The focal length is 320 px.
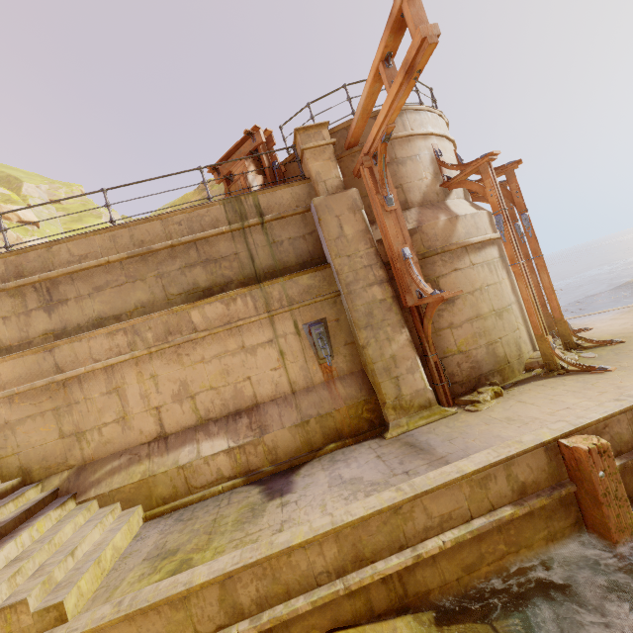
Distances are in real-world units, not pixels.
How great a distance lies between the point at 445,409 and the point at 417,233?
3870 millimetres

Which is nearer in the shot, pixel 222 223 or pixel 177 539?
pixel 177 539

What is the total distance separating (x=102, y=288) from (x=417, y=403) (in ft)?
23.3

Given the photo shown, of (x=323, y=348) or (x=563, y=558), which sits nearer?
(x=563, y=558)

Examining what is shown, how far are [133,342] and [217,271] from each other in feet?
7.47

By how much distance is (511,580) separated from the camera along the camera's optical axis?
14.2 ft

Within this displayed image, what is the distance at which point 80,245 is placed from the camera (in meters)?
6.77

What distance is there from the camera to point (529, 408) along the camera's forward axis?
559 cm

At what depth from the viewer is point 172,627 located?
12.4 feet

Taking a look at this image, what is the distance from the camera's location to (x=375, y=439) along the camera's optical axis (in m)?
6.36

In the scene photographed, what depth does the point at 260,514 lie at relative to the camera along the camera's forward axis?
4.91 m

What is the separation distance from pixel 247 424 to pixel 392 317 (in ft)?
12.4

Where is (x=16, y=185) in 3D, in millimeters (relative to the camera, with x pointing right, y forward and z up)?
(-22170, 23375, 9679)

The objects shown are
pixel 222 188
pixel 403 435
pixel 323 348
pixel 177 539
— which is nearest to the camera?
pixel 177 539

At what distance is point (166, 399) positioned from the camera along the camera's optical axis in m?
6.59

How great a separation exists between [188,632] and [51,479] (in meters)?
4.38

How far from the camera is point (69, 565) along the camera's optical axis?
14.7ft

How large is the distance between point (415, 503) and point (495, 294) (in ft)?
17.4

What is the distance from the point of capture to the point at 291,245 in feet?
24.1

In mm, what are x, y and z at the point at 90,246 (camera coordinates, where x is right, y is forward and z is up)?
(-4848, 6789, 1496)

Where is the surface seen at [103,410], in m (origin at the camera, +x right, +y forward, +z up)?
(-4.32, 6.42, -1.92)

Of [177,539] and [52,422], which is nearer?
[177,539]

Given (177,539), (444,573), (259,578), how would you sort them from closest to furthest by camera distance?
(259,578) < (444,573) < (177,539)
